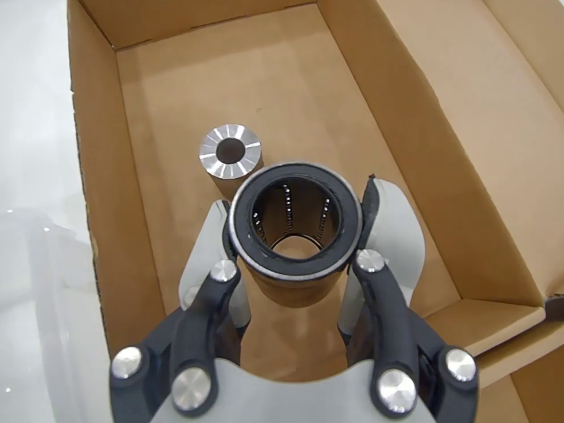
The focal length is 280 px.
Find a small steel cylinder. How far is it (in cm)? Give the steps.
Location: (230, 152)
Edges: (211, 176), (252, 131)
Size in the image = √((252 - 211)² + (176 - 131)²) = 61 px
True size ≈ 3.7 cm
Distance from the camera = focal length × true size / size in the image = 280 × 3.7 / 61 = 17.0 cm
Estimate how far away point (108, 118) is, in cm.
19.3
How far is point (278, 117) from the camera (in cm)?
23.2
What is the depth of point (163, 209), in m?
0.20
